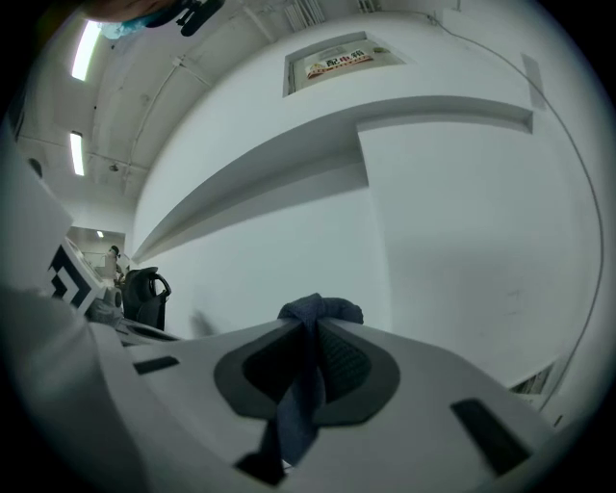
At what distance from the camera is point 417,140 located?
256 mm

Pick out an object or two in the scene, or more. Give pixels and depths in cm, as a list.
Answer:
- blue cloth (319, 310): 10.7 cm

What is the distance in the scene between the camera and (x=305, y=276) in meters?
0.46

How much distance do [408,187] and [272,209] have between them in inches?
17.51

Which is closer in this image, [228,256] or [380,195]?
[380,195]

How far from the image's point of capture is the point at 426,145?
24.7 cm

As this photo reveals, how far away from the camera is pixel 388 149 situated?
0.28 meters

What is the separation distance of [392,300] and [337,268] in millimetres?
189

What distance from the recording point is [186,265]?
816 mm

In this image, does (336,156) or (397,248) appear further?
(336,156)

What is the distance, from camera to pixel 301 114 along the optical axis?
0.33 meters

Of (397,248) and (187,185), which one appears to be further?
(187,185)

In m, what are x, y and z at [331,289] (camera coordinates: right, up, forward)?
(0.064, -0.132, 0.427)

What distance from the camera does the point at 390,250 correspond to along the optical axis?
27.3 cm

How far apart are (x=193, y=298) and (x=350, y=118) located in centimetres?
118.4

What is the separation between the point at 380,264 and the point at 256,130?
1.878ft

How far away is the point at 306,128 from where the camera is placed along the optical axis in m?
0.34

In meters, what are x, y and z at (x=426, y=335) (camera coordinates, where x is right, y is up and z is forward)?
(0.243, -0.188, 0.226)
